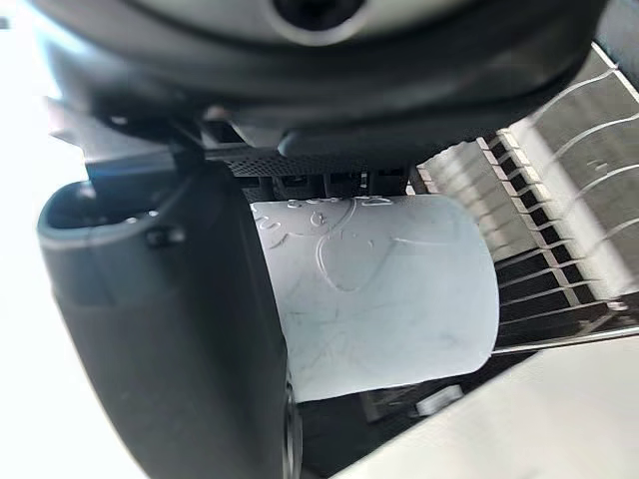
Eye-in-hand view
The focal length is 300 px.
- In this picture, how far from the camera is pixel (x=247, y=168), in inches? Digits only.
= 3.2
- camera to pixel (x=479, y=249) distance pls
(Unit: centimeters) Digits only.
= 9.7
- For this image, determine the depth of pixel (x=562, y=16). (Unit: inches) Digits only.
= 1.6
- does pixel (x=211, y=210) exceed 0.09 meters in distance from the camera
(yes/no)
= No.
